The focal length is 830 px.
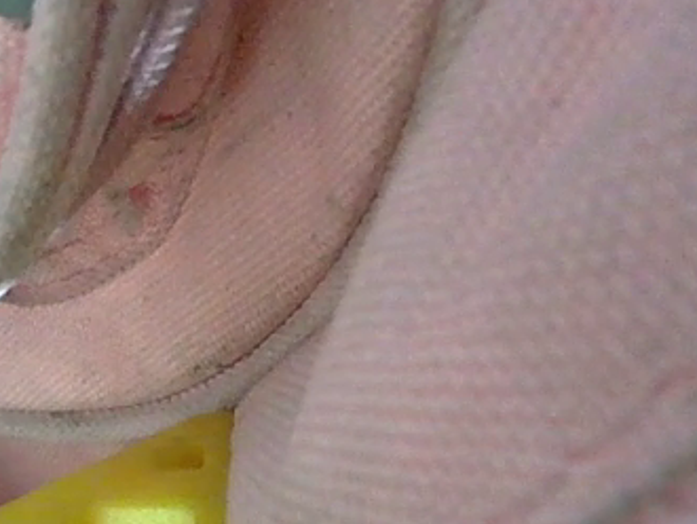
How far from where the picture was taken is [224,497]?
7.5 centimetres

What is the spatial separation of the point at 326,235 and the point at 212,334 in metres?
0.019

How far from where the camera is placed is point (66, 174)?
0.236ft

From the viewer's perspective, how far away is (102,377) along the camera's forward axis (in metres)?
0.098

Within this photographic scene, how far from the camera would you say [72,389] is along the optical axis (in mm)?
100

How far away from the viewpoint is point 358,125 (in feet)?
0.258

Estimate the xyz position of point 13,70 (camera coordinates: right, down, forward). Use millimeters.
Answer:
(-27, -16, 65)

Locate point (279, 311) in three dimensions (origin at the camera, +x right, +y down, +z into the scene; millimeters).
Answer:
(-7, 5, 89)

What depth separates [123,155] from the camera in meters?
0.079

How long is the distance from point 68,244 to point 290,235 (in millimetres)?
24

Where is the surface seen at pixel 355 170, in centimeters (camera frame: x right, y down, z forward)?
(0.1, -0.9, 8.0)

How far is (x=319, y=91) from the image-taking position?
80 mm

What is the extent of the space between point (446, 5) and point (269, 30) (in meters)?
0.019

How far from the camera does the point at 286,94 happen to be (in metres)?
0.082

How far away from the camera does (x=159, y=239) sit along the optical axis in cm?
9.2
